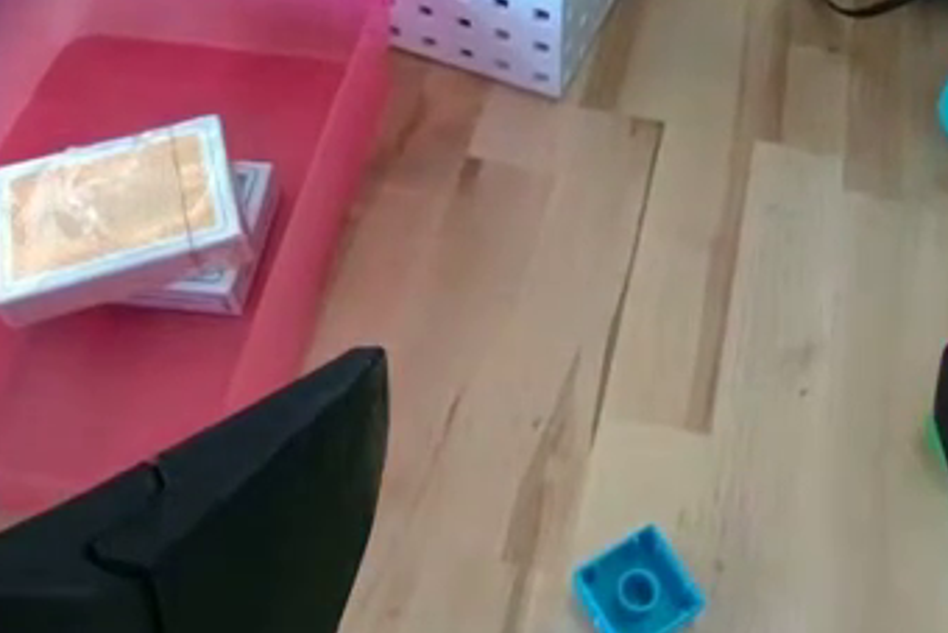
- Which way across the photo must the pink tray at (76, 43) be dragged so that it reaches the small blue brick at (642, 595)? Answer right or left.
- right
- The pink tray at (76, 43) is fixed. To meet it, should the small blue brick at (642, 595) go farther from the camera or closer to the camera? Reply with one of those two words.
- farther
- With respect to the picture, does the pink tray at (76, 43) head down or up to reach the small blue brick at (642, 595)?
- down
